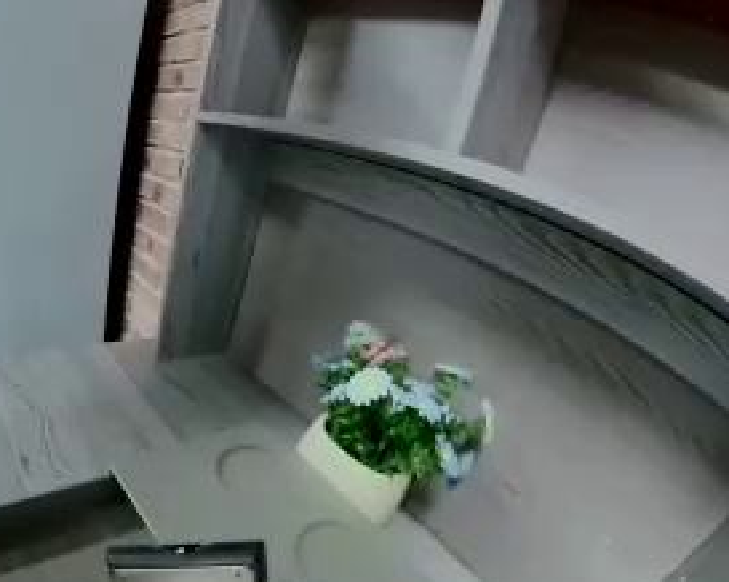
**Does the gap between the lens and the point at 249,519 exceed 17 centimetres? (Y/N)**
Y

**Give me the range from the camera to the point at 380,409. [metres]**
Close to 0.358 metres.

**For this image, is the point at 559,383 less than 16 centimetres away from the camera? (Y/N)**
N

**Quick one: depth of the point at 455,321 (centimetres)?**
Depth: 43.0 centimetres.

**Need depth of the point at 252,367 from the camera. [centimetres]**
It's 59.6 centimetres away.

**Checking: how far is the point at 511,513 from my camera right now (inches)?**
Maybe 15.2 inches.

